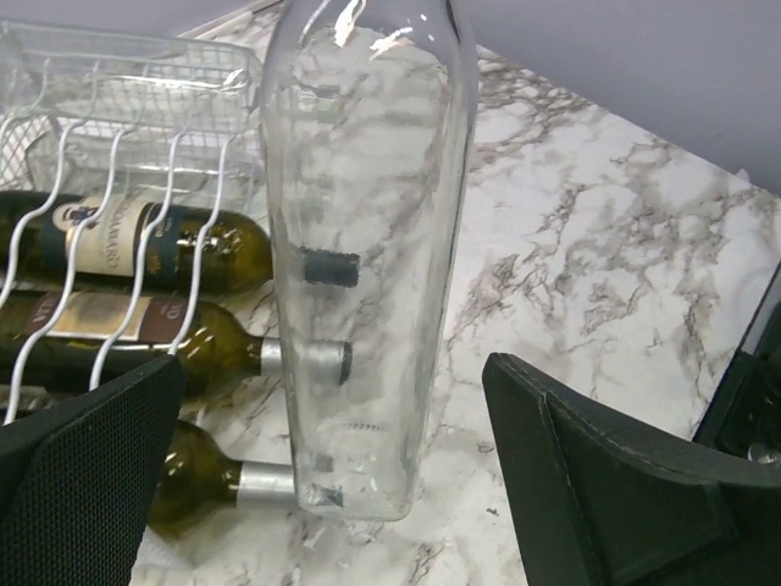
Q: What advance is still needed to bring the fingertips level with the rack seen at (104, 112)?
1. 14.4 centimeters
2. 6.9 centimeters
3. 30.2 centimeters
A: 3.
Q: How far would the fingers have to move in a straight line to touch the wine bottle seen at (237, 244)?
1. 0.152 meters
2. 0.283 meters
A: 2.
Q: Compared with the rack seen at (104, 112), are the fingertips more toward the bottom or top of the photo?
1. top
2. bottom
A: 2.
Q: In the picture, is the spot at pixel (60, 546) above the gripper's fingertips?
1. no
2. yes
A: 1.
